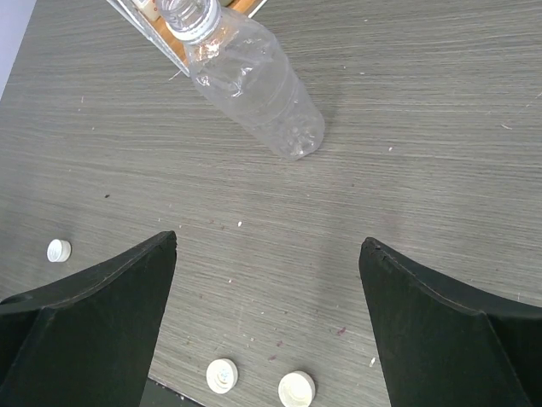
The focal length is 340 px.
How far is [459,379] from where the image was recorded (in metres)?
0.070

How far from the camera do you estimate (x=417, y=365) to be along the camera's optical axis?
0.090m

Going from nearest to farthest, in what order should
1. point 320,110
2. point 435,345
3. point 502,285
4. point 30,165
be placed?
1. point 435,345
2. point 502,285
3. point 320,110
4. point 30,165

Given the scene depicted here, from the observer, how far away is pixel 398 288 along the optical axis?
0.339 ft

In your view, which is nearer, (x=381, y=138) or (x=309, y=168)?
(x=381, y=138)

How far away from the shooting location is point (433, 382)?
0.081 meters

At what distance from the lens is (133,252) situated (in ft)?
0.388

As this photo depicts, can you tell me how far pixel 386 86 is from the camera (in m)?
0.334

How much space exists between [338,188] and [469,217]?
11.7 centimetres

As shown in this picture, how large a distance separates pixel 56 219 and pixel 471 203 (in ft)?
1.748

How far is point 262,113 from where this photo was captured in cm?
25.2

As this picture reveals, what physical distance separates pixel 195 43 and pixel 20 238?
19.72 inches

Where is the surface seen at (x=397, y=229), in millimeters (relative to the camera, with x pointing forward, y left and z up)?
(301, -114, -23)

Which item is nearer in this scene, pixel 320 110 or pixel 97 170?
pixel 320 110

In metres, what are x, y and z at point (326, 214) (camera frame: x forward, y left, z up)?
(0.330, -0.055, -0.011)

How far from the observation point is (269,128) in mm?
275

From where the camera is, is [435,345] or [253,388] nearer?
[435,345]

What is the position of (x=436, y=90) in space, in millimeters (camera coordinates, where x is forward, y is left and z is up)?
(314, -157, 108)

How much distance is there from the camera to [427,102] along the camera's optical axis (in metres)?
0.315

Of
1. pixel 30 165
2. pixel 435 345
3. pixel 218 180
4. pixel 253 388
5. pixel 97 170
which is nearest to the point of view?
pixel 435 345

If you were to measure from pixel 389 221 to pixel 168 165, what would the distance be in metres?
0.276

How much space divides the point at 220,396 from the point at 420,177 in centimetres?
28.8

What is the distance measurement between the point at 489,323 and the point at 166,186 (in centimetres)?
40.1
